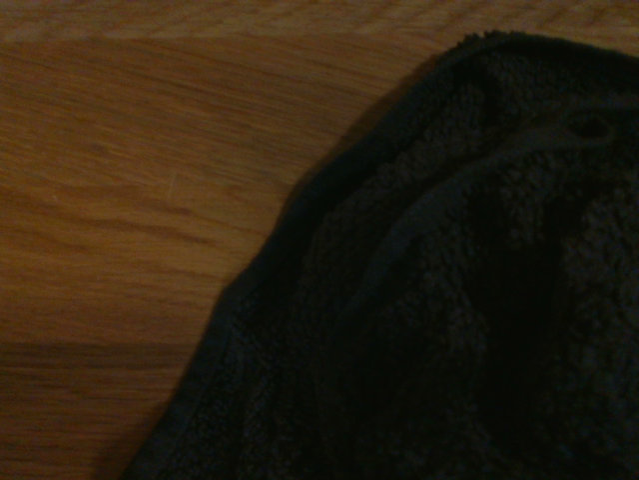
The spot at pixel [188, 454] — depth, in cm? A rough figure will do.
About 18 cm.
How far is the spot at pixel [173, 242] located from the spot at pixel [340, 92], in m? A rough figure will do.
About 0.07 m.
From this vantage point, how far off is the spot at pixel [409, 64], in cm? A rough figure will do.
About 21 cm.
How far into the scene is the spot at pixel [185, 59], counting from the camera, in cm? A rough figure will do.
About 21 cm.
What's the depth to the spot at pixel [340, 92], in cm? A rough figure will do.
About 20 cm.
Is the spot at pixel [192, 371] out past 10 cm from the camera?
Yes.
